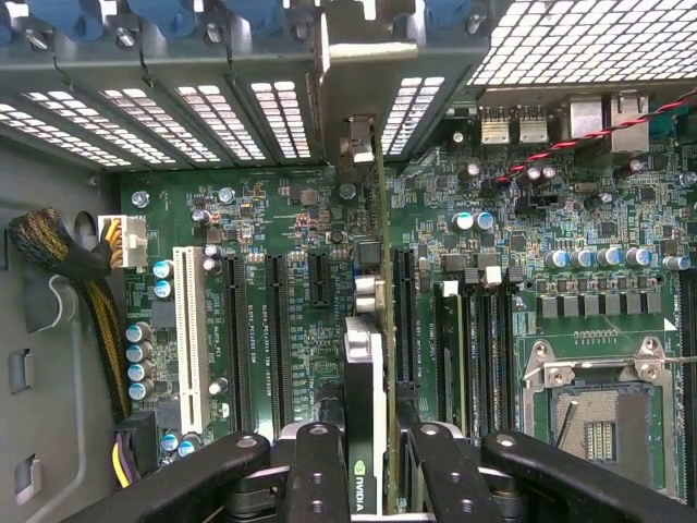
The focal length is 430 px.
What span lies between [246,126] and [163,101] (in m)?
0.032

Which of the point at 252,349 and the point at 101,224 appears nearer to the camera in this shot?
the point at 101,224

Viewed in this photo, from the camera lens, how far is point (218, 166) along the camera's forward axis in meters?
0.202

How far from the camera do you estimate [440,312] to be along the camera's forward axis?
0.685 ft

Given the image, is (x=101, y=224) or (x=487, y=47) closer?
(x=487, y=47)

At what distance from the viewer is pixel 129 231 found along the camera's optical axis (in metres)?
0.187

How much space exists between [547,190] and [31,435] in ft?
0.793

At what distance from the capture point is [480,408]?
0.210 m

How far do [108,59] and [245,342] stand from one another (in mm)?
139

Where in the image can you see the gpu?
(364,403)

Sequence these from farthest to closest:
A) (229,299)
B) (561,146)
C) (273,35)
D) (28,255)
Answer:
(229,299) > (561,146) > (28,255) > (273,35)

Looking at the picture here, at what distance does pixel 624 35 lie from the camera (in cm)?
13.8

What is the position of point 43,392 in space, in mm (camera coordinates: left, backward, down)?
(115, -160, 47)

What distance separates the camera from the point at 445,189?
8.31 inches

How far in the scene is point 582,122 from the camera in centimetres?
18.4

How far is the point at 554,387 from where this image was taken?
21.0cm

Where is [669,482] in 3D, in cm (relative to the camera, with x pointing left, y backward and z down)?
(-16.2, -21.4, 10.8)

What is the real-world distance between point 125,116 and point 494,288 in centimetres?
16.2

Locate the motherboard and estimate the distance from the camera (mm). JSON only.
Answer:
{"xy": [523, 294], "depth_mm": 212}
